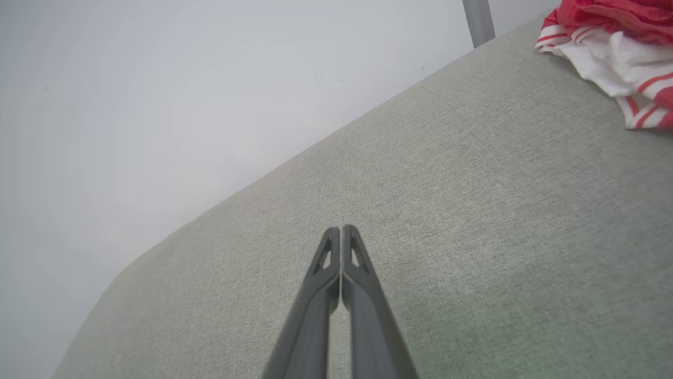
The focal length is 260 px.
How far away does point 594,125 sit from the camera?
163 millimetres

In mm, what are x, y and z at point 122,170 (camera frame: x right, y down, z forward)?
(-439, -39, 528)

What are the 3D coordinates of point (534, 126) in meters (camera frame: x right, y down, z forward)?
(0.146, -0.046, 0.188)

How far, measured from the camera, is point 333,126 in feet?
1.84

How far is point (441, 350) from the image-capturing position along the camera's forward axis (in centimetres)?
13.2

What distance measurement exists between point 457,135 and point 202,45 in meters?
0.46

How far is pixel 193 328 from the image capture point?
0.806ft

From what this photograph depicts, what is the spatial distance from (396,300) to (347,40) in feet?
1.56

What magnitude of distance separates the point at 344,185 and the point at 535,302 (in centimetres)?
17.6

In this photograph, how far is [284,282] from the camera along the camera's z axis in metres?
0.22

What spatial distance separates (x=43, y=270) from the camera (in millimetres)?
614

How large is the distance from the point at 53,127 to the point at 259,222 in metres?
0.50

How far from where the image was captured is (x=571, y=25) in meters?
0.20

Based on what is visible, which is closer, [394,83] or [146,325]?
[146,325]

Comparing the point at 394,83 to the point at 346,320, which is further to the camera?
the point at 394,83

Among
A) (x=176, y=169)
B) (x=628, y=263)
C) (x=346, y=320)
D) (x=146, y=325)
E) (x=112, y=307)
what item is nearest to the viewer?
(x=628, y=263)

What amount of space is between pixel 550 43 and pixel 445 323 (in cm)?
27.3

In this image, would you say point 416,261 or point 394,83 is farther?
point 394,83

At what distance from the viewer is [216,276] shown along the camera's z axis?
0.28m

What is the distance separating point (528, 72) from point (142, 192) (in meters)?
0.69

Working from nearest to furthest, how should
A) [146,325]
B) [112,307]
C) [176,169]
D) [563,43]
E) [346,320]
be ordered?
[346,320]
[563,43]
[146,325]
[112,307]
[176,169]

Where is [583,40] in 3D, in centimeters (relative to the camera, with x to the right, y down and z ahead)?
(19.7, -11.9, 19.6)

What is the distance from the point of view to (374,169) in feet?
0.84
